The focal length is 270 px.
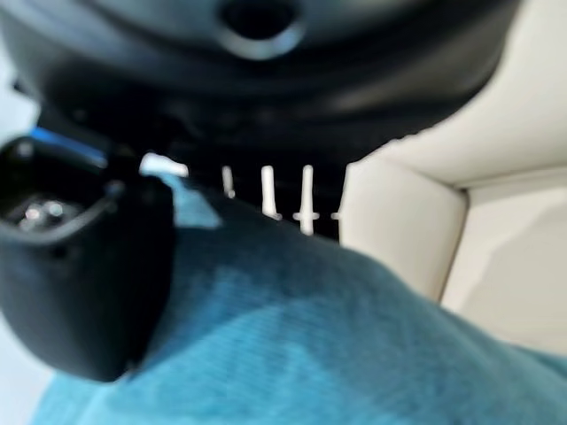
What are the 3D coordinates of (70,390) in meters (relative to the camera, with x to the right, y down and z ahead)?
(-0.059, 0.047, 0.074)

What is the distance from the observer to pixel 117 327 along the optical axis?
0.209 ft

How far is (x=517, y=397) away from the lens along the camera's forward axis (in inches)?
2.78

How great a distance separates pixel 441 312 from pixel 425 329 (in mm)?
14

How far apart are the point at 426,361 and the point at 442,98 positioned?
67 millimetres

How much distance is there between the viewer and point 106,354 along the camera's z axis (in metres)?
0.064

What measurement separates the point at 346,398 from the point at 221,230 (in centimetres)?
5.7

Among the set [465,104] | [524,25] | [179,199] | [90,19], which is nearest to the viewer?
[90,19]

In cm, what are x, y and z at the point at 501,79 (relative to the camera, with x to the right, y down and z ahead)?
(23.9, -15.6, 29.0)

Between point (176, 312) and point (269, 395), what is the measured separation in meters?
0.032

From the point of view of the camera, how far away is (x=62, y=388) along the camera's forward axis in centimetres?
7.6

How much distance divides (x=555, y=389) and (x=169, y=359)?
10.7cm

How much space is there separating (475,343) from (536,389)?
18 millimetres

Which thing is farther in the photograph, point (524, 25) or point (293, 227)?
point (524, 25)

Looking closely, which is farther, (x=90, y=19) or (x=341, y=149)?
(x=341, y=149)

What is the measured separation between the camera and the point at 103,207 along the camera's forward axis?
5.6 centimetres

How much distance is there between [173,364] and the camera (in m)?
0.066

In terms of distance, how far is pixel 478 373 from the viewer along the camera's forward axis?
2.89 inches

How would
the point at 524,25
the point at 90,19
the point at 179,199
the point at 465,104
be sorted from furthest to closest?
the point at 524,25 → the point at 179,199 → the point at 465,104 → the point at 90,19

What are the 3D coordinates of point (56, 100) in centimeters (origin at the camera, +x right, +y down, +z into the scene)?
(-4.5, -2.4, 5.3)

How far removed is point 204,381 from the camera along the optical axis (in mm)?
65

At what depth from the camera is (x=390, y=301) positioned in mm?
83

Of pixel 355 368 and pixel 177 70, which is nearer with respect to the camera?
pixel 177 70
